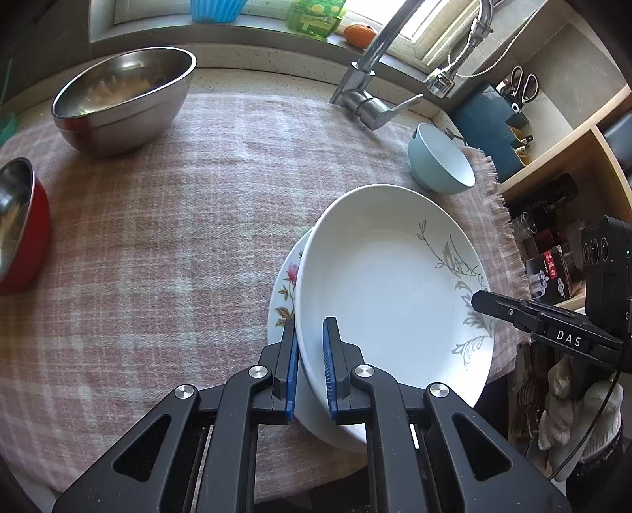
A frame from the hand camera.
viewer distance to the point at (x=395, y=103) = 456 millimetres
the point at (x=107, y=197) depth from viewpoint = 146 millimetres
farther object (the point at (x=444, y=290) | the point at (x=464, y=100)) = The point at (x=464, y=100)
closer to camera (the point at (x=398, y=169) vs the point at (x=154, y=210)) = The point at (x=154, y=210)
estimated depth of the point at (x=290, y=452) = 142 millimetres
